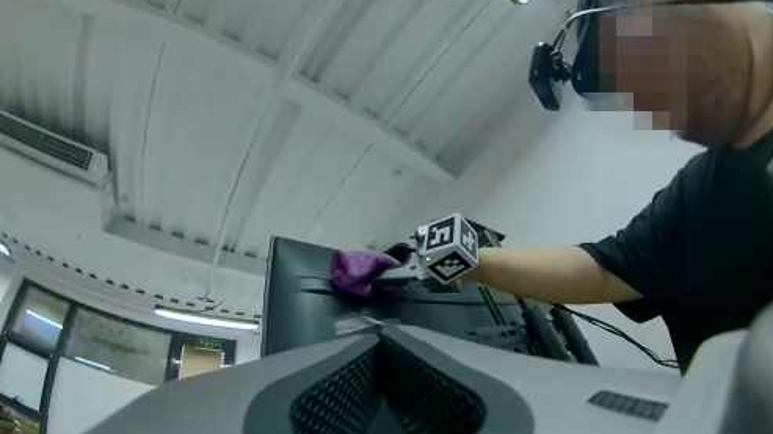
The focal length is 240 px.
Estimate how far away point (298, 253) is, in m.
0.431
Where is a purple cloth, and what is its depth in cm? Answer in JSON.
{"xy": [353, 268], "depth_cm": 39.2}
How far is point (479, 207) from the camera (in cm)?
166.9
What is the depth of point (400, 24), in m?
1.174
